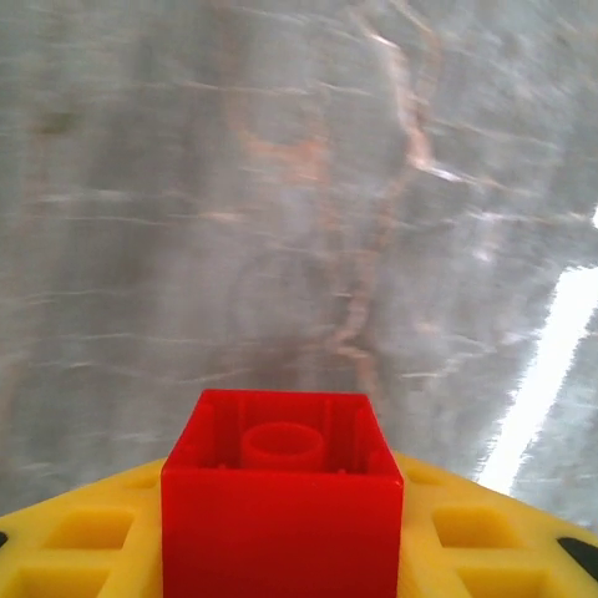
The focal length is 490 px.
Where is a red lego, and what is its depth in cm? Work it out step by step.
Location: (282, 482)
Endpoints: (162, 493), (403, 493)
Size in pixels = 403 - 162 = 241 px
Actual size ~ 2.9 cm
Depth = focal length * actual size / size in pixels = 490 * 2.9 / 241 = 5.9 cm
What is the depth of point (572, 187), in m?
0.111
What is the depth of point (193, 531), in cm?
6.1
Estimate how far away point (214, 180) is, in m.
0.121
